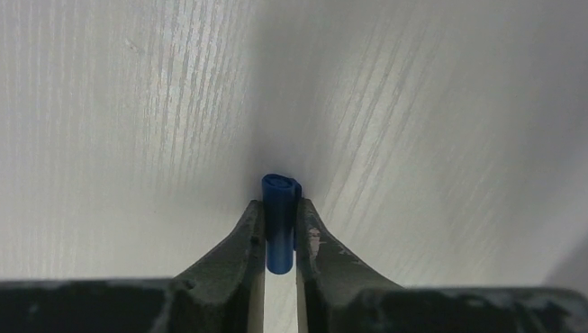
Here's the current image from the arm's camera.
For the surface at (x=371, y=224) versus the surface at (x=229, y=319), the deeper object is the surface at (x=371, y=224).
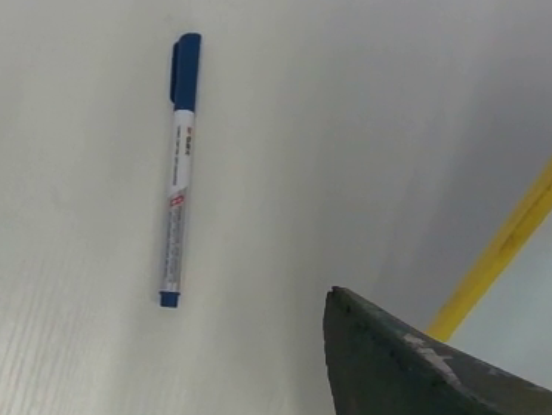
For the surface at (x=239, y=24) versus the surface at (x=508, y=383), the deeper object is the surface at (x=239, y=24).
